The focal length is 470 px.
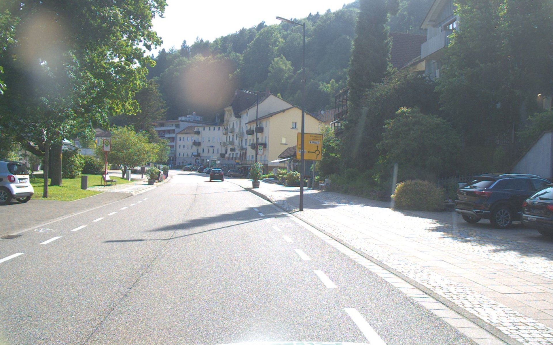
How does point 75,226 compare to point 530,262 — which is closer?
point 530,262

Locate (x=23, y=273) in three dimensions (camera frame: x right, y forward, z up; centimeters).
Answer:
(-386, 696, -149)

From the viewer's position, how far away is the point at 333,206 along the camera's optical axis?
65.0 ft

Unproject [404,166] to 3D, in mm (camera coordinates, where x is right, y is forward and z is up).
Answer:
(6368, 23959, 163)

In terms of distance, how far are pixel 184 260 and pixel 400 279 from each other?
3635mm

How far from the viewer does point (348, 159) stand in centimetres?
3040

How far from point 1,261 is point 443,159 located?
2060cm

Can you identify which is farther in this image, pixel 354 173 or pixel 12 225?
pixel 354 173

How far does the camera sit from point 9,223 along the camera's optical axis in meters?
12.5

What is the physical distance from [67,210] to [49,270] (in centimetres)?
1074

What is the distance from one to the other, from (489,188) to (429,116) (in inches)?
447

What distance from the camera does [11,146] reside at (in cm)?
2407

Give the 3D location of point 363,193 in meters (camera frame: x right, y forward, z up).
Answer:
(4.76, 26.73, -1.31)

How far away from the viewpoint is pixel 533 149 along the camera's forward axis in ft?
61.3

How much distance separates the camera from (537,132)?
1892 centimetres

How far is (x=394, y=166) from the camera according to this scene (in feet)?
81.9

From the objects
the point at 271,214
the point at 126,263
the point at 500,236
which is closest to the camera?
the point at 126,263

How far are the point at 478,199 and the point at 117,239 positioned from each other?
33.7 feet

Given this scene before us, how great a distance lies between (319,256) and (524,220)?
6774 millimetres

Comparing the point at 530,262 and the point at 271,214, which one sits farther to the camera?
the point at 271,214

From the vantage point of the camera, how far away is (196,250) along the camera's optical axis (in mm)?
8987

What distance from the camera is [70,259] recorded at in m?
7.92

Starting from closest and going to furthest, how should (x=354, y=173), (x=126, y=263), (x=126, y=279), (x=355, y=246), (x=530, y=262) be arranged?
1. (x=126, y=279)
2. (x=126, y=263)
3. (x=530, y=262)
4. (x=355, y=246)
5. (x=354, y=173)
